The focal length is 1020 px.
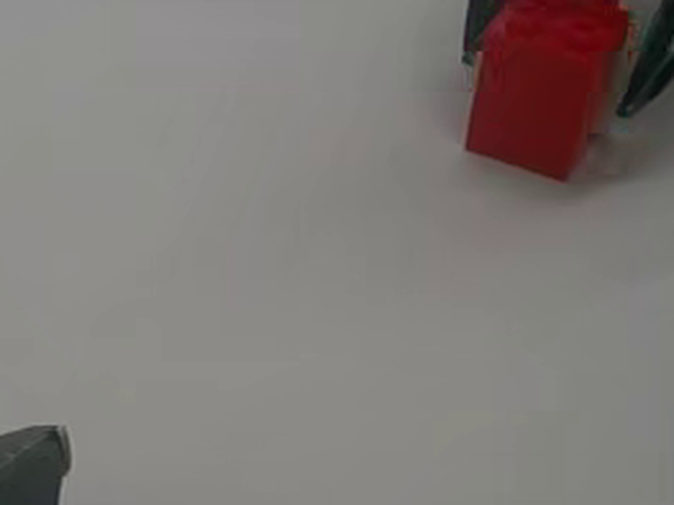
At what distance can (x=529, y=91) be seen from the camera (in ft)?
0.904

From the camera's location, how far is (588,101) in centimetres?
27.1

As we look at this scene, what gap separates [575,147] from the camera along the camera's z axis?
0.917ft

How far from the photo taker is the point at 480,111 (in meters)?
0.285
